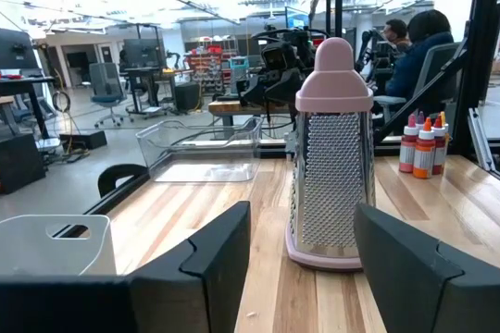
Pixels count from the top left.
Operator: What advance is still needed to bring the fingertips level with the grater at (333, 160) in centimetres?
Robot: 20.8 centimetres along the approach axis.
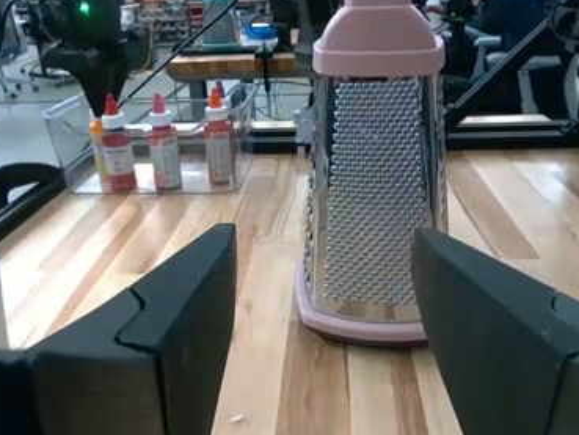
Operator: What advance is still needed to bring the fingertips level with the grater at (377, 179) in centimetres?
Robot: 20.7 centimetres along the approach axis.
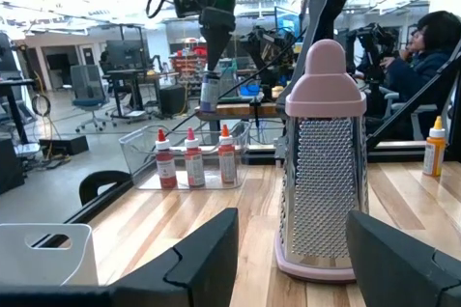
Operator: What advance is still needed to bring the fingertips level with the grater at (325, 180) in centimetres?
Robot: 20.7 centimetres along the approach axis.
